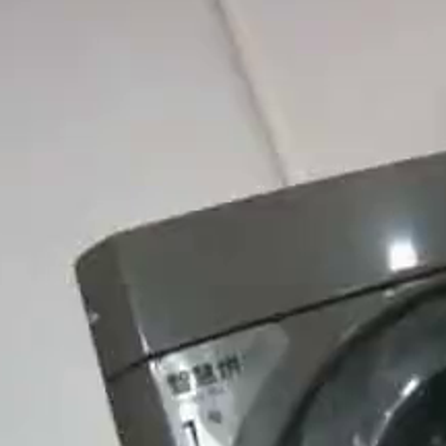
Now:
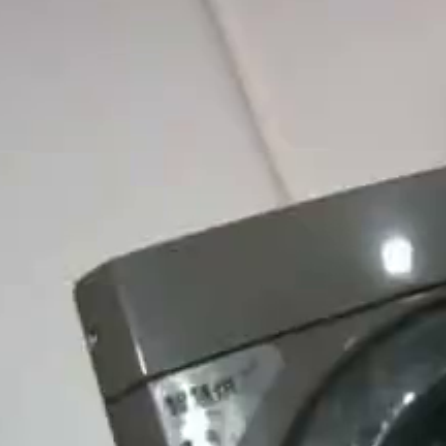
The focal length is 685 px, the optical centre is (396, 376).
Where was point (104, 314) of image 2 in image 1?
[106, 292]
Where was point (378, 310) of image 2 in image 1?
[386, 292]
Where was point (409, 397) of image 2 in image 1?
[414, 382]
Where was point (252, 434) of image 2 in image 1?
[255, 416]
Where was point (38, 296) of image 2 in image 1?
[37, 282]
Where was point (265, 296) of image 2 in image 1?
[270, 276]
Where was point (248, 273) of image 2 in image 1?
[254, 252]
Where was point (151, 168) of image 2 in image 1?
[154, 156]
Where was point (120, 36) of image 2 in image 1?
[125, 23]
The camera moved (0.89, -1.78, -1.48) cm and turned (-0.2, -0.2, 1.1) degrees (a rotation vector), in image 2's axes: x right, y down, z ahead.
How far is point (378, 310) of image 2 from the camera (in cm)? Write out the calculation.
Match in image 1: (386, 292)
Lens distortion: small
Without the rotation = (386, 292) rotated by (0.2, 0.2, -1.1) degrees = (387, 290)
Parallax in y = 290 − 310 = -20 px
Pixels from centre = 290 − 376 = -86 px
Depth = (focal length × move down − pixels from centre × move ahead) / parallax = (685 × (-1.78) − (-86) × (-1.48)) / (-20) = (-1219.3 − 127.28) / (-20) = -1346.58 / (-20) = 67.3 cm
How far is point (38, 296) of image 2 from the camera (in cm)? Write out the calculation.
Match in image 1: (37, 282)
Lens distortion: small
Without the rotation = (37, 282) rotated by (0.2, 0.2, -1.1) degrees = (38, 287)
Parallax in y = 287 − 296 = -9 px, too small to triangulate
Depth ≈ 141.8 cm
